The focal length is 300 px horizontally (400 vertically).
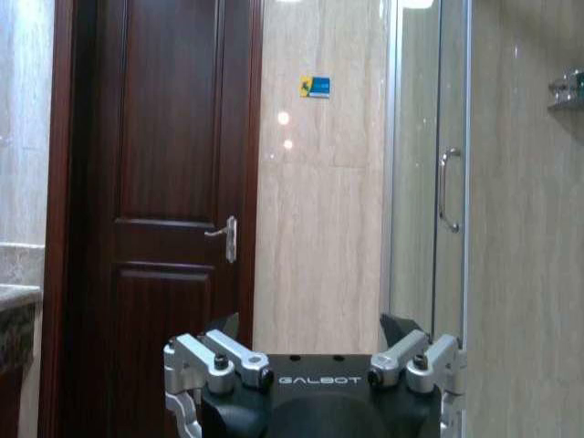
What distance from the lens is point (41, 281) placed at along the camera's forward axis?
1159 millimetres

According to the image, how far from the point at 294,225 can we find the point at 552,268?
3.475ft

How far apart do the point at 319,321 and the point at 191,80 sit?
0.952 metres

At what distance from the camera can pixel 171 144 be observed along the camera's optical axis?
4.236ft

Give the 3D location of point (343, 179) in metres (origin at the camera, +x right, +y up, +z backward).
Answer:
(0.195, 0.134, -1.198)

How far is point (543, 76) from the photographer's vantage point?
1.201m

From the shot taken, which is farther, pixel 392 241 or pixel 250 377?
pixel 392 241

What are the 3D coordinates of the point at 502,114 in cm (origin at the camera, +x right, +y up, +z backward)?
(85.1, 33.6, -120.9)

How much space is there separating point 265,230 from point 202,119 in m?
0.477

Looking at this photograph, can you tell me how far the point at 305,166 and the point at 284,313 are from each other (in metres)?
0.449

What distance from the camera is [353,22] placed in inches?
47.78

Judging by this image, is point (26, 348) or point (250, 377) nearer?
point (250, 377)

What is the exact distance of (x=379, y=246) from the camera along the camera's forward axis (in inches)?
46.98

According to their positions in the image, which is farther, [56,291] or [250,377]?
[56,291]

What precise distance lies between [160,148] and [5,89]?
2.015 feet

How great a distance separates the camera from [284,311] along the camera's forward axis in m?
1.180

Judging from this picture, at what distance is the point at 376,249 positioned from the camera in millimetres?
1193

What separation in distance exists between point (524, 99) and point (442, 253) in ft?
2.701

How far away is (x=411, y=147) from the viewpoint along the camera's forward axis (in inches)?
44.06

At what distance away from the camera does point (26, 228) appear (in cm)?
117.9

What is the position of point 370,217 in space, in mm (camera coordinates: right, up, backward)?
(302, 18, -1196)
